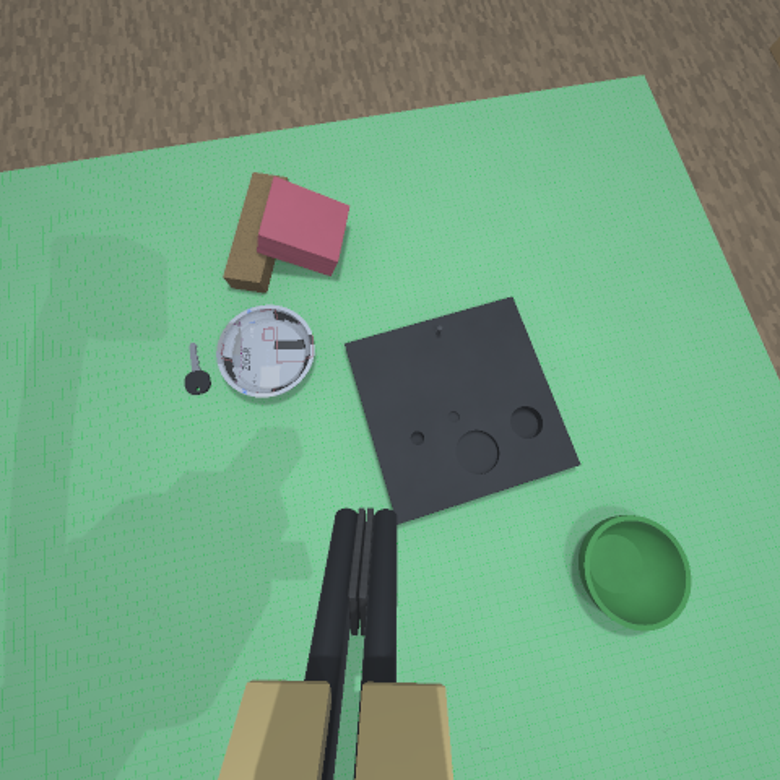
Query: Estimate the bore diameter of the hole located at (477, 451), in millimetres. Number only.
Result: 38
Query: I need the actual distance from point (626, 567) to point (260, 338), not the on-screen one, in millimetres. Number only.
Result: 379
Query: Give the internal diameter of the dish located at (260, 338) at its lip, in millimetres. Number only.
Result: 81
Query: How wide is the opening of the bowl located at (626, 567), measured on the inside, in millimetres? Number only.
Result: 74
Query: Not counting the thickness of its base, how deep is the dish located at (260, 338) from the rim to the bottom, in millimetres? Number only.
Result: 12
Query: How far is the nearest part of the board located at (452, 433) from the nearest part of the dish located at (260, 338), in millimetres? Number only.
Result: 27
